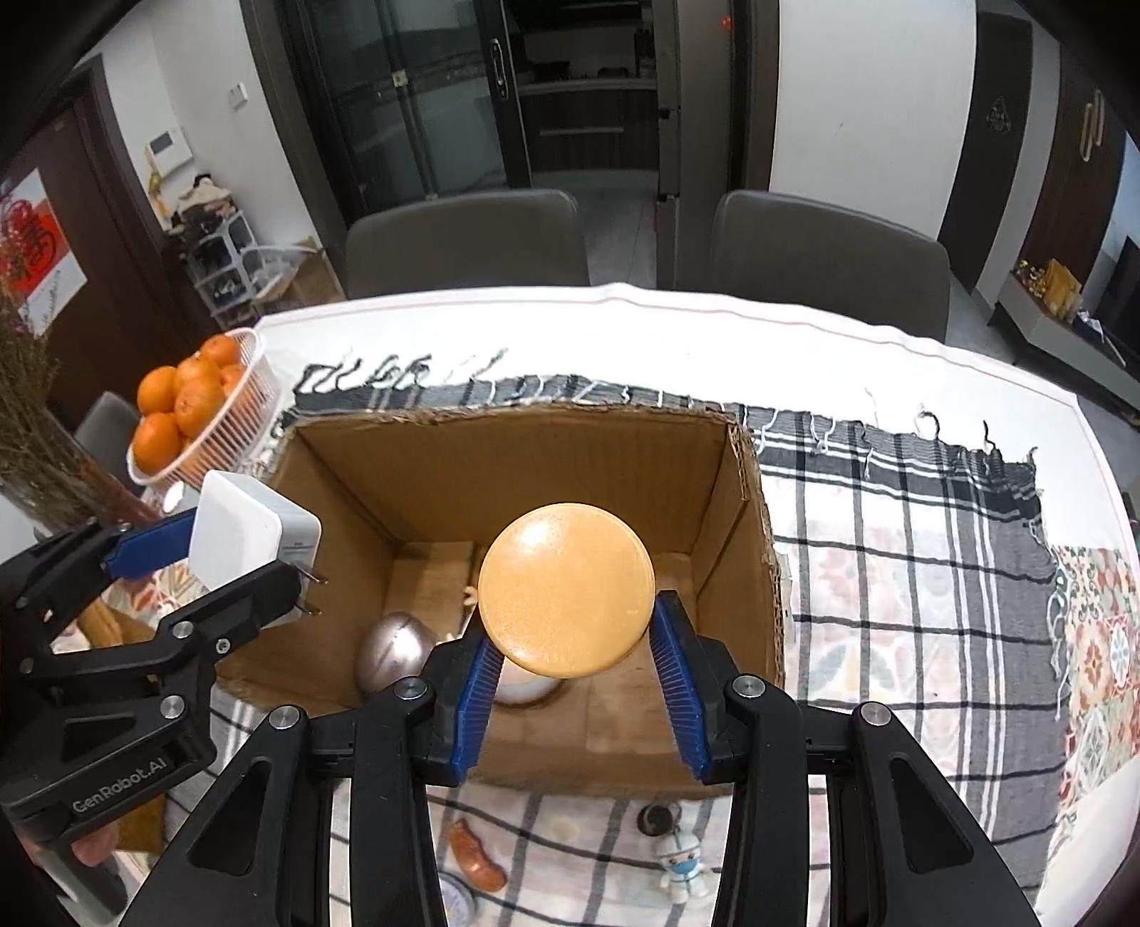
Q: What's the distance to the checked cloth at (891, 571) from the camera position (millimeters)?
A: 276 mm
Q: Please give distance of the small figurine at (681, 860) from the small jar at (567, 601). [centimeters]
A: 21.3 cm
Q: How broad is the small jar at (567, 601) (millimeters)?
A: 39 mm
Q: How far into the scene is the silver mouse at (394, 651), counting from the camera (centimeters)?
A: 24.6 cm
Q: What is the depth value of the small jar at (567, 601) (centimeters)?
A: 9.2 cm
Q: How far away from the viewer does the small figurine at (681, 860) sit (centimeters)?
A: 17.8 cm
